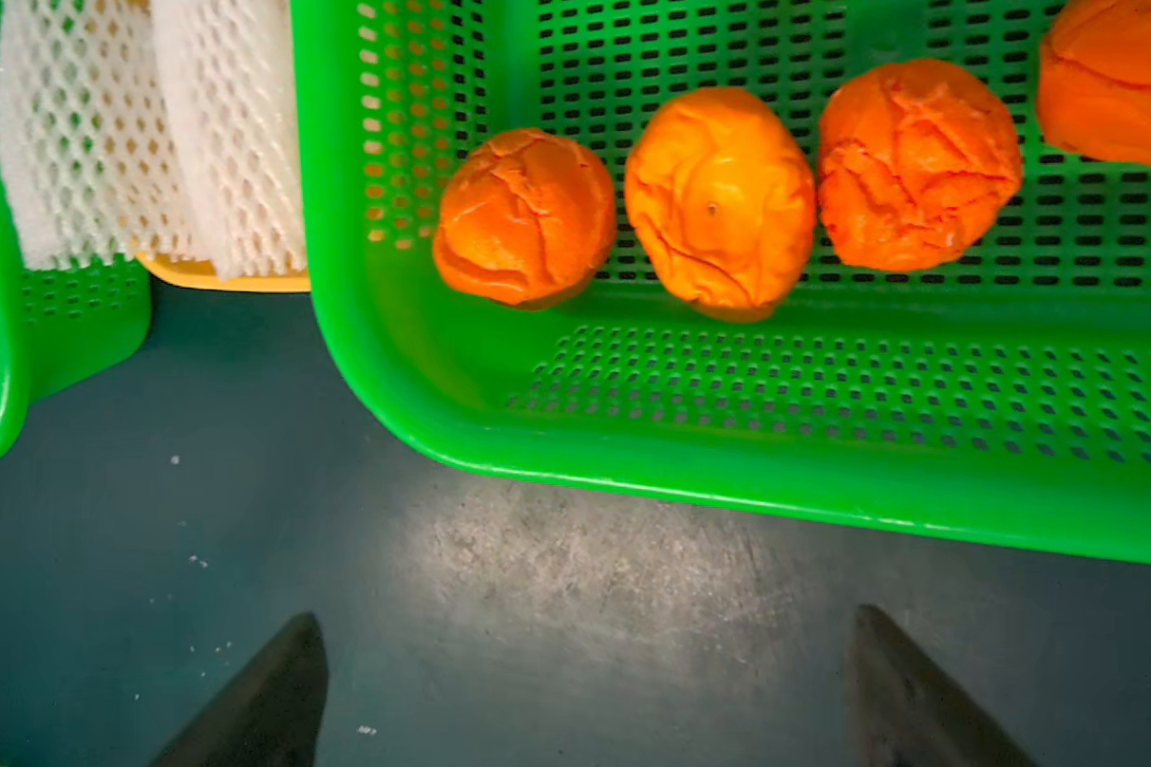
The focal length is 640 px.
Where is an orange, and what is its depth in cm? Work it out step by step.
Pixel: (717, 169)
Endpoints: (673, 99), (776, 306)
Apparent size = sqrt((776 - 673)^2 + (306 - 99)^2) = 231 px
Real size ≈ 7.1 cm
Distance from the camera = focal length * real size / apparent size = 640 * 7.1 / 231 = 19.7 cm
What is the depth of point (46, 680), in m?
0.475
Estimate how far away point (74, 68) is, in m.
0.245
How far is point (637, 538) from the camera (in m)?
0.297
